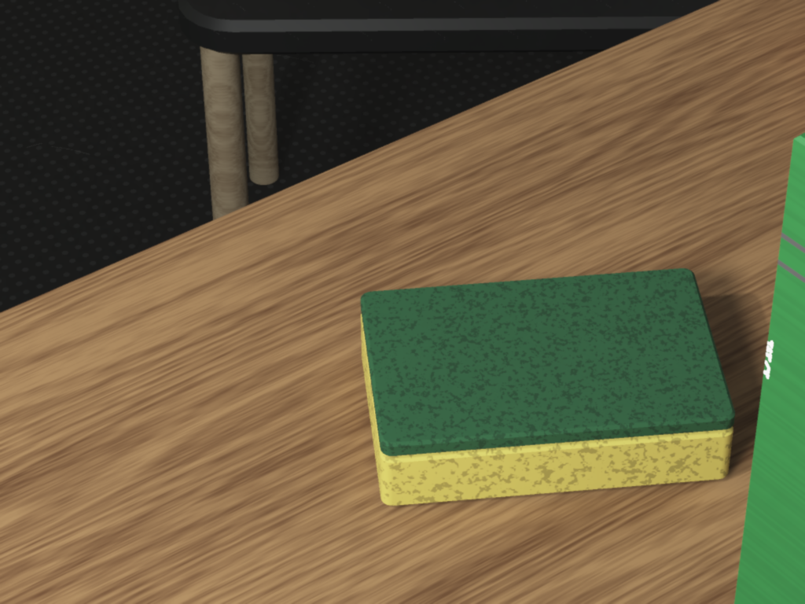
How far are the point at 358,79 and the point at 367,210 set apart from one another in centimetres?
157.8

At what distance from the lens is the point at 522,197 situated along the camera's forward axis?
0.885m

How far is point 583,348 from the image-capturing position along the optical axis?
0.783 meters

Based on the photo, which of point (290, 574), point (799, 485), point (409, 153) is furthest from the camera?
point (409, 153)

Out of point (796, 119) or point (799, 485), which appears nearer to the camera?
point (799, 485)

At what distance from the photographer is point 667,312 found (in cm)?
79.5

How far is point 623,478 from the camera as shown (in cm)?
77.2

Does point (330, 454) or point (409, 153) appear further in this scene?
point (409, 153)

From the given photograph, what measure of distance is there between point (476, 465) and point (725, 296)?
132 millimetres

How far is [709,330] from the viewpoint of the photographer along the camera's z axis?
0.789 meters

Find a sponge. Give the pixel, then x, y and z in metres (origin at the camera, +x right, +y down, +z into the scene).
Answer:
[543, 386], at (0.044, 0.027, 0.770)

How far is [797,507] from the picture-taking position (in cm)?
49.1

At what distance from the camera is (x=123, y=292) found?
2.782 feet

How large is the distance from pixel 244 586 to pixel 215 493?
0.133 feet

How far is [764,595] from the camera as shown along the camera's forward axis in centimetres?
51.5

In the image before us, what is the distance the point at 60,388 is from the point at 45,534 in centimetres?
6.6

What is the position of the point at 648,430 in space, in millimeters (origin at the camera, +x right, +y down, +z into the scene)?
(76, 40, 759)

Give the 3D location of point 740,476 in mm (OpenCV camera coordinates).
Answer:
(108, 56, 780)
